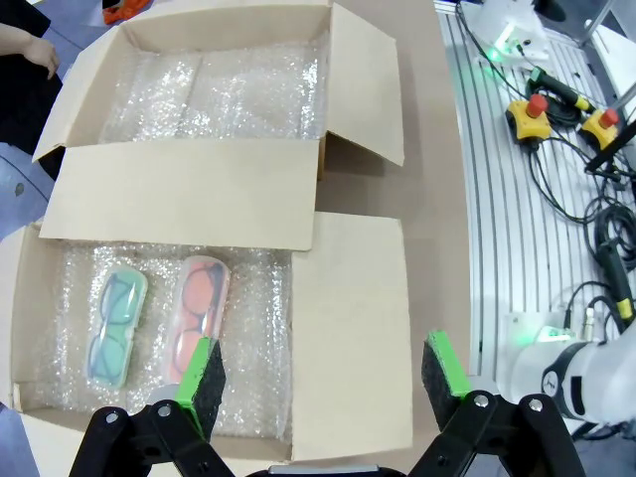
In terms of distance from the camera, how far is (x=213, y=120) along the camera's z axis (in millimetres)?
503

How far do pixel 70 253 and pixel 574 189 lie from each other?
0.959 metres

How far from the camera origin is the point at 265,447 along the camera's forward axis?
34.1cm

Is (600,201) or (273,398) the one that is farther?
(600,201)

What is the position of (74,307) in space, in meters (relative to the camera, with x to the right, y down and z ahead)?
(-0.352, 0.092, 0.432)

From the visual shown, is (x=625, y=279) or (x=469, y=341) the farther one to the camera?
(x=625, y=279)

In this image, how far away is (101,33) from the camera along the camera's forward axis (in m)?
1.684

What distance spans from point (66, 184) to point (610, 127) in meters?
1.078

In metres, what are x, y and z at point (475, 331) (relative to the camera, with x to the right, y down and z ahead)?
(0.265, 0.147, 0.555)

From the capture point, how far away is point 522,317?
21.96 inches

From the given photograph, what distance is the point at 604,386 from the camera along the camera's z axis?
12.50 inches

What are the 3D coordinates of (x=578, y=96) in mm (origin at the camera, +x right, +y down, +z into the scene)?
(642, -361, 667)

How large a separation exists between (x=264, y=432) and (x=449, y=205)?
385 millimetres

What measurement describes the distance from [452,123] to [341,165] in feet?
0.638

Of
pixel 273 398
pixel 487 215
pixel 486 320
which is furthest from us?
pixel 487 215

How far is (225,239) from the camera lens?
15.18 inches

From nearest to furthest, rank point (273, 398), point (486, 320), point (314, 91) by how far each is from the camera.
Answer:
point (273, 398) < point (314, 91) < point (486, 320)

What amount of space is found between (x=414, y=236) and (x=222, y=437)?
1.168 ft

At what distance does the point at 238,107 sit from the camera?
508 millimetres

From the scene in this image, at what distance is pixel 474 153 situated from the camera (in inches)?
25.86

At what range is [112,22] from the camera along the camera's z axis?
1.712m

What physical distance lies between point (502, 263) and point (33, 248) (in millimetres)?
746

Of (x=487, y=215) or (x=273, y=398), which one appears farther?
(x=487, y=215)
